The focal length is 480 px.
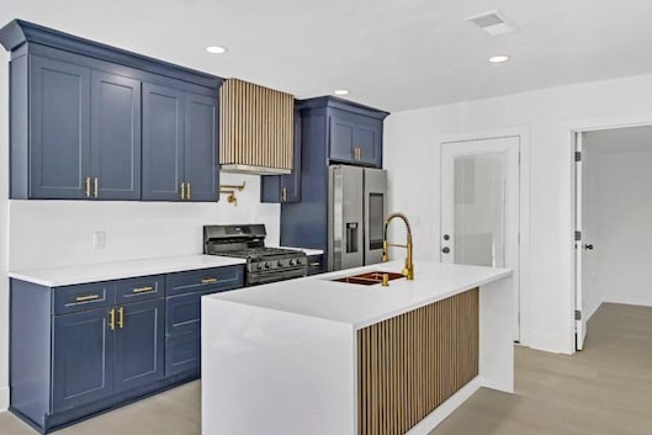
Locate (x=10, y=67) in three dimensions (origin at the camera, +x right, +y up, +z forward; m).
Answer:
(-2.04, 0.97, 3.05)

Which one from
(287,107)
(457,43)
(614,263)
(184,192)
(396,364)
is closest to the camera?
(396,364)

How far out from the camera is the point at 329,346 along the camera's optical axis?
6.23ft

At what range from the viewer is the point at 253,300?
7.31ft

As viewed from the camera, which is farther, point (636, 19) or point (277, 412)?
point (636, 19)

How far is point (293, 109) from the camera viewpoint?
15.7 feet

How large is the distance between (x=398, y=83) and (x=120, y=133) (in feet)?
7.57

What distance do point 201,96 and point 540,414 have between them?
3383 millimetres

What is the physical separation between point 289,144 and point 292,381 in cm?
297

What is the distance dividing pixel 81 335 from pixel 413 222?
352 centimetres

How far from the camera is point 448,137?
5.06 m

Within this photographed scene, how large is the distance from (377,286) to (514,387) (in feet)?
5.40

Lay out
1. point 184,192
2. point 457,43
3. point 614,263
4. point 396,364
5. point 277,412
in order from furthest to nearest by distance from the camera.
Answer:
1. point 614,263
2. point 184,192
3. point 457,43
4. point 396,364
5. point 277,412

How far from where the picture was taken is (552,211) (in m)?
4.47

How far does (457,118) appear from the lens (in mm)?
5005

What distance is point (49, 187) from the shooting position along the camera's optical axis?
300 cm

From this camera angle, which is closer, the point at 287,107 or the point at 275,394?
the point at 275,394

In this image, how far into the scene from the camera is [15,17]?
268cm

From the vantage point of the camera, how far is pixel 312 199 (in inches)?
191

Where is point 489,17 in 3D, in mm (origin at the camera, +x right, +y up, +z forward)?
(923, 1127, 2752)

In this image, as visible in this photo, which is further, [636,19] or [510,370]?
[510,370]

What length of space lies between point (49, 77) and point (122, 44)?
0.50m

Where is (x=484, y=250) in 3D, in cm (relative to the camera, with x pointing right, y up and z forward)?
(159, -33, 488)
